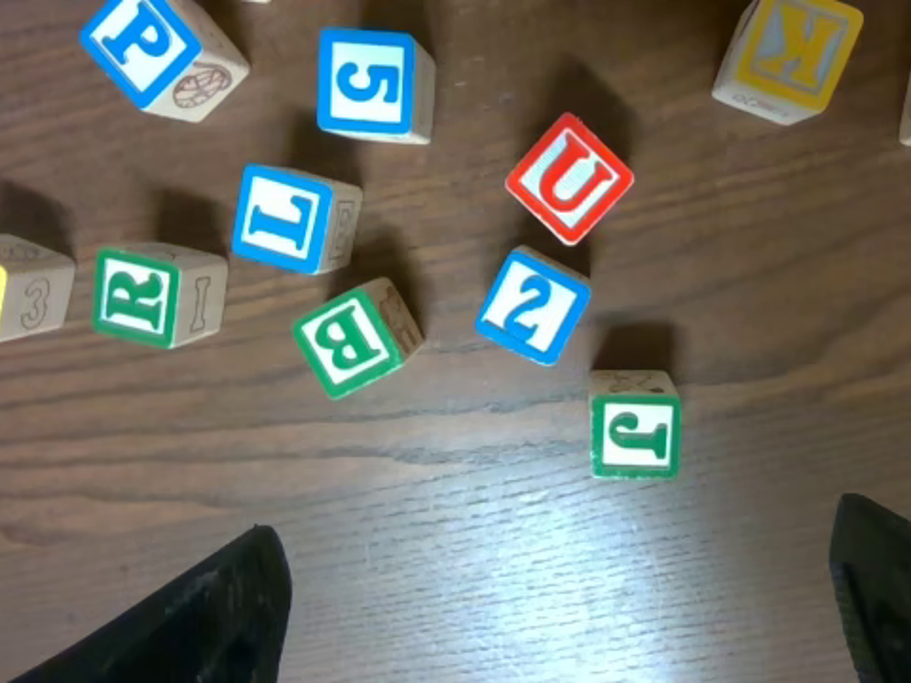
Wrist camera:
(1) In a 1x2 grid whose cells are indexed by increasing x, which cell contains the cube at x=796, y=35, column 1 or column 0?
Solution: column 1
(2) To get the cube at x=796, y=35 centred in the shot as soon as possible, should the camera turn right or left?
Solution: right
